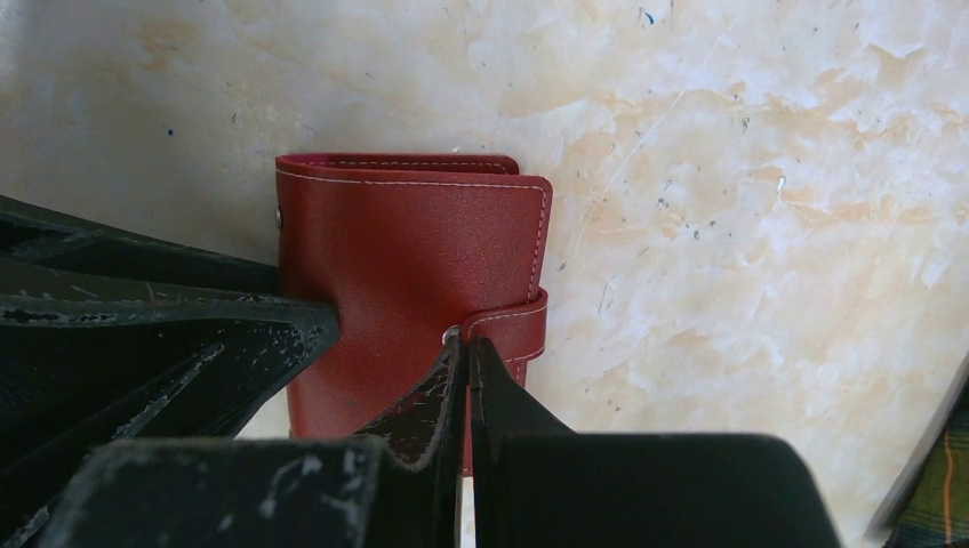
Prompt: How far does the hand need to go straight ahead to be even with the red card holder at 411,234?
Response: Projected onto the approach axis, the distance from the fingertips to the red card holder at 411,234 comes to 1.7 cm.

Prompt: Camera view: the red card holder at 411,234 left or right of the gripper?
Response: Aligning the TCP with the red card holder at 411,234 requires a shift to the left.

